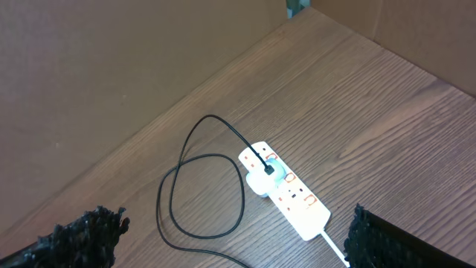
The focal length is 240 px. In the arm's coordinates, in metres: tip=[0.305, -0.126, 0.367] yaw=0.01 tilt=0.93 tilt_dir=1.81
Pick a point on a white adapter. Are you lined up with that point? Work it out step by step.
White adapter: pixel (280, 185)
Spot straight below the gripper: (297, 247)
Error right in the picture: about -0.020 m
Error up in the picture: about 0.103 m
Picture right, in the arm's axes = (cos(yaw), sin(yaw)) = (cos(0.01), sin(0.01)) = (1.000, 0.010)
Picture up, in the arm's axes = (-sin(yaw), cos(yaw)) = (-0.010, 1.000)
Move = error right * picture right + error up * picture up = -0.020 * (1.000, 0.010) + 0.103 * (-0.010, 1.000) = (-0.021, 0.103) m
New position = tip + move = (0.305, -0.126) + (-0.021, 0.103) = (0.284, -0.023) m
Distance to move = sqrt((-0.021)^2 + 0.103^2) = 0.105 m
Lined up (within 0.02 m)? 0.105 >= 0.02, so no
